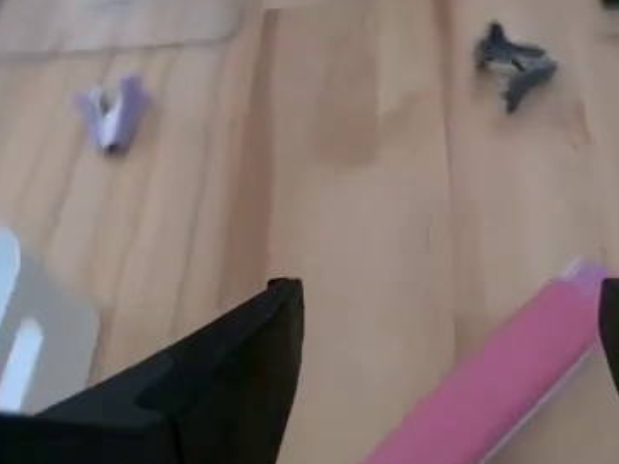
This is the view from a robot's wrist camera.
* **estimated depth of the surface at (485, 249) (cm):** 31.2
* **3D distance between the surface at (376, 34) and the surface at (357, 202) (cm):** 14.5
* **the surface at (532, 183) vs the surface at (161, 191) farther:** surface at (161, 191)
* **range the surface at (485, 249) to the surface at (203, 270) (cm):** 16.9
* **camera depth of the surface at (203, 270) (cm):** 35.0
